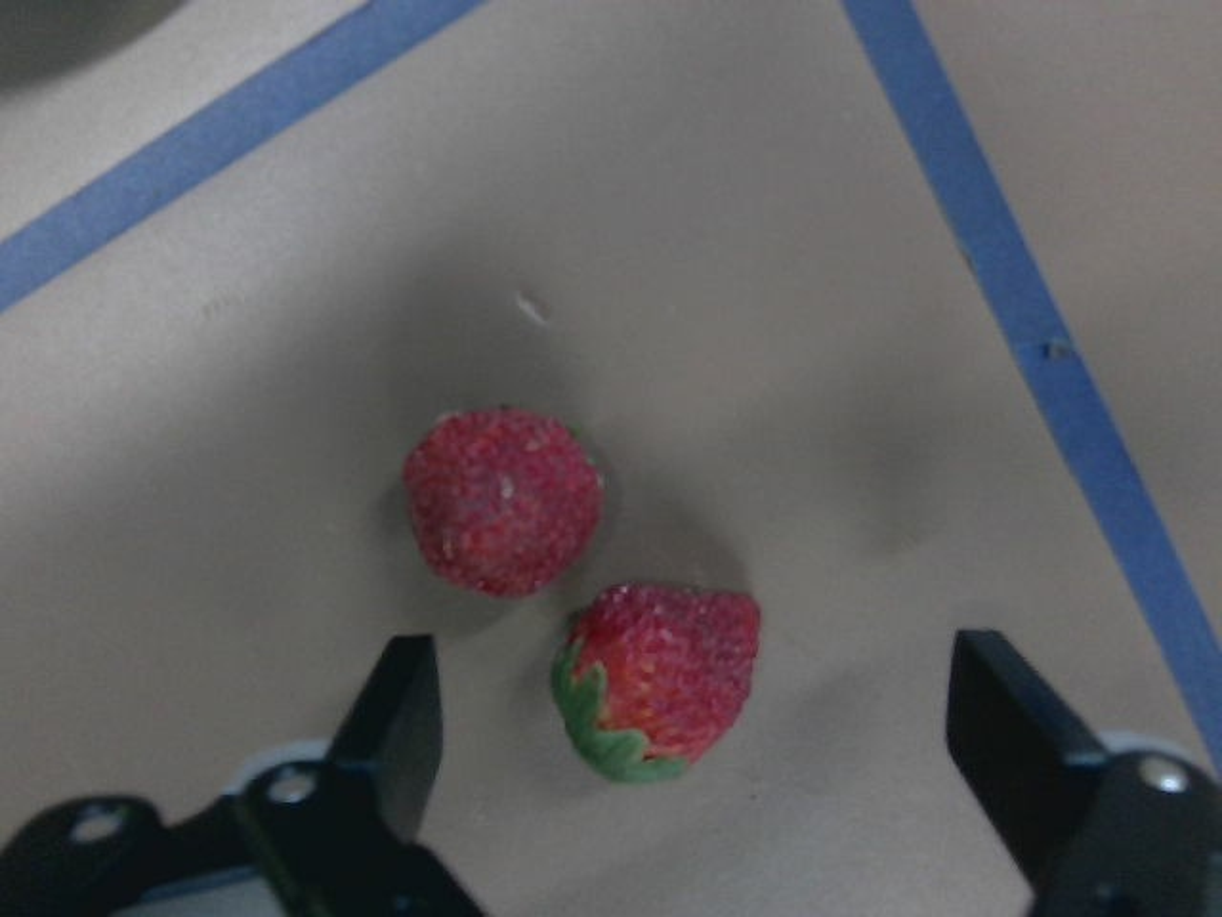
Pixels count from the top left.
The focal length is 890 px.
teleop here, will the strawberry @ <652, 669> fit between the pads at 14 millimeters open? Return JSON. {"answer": false}
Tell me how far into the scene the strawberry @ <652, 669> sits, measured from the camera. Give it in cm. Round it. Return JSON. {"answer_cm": 14}
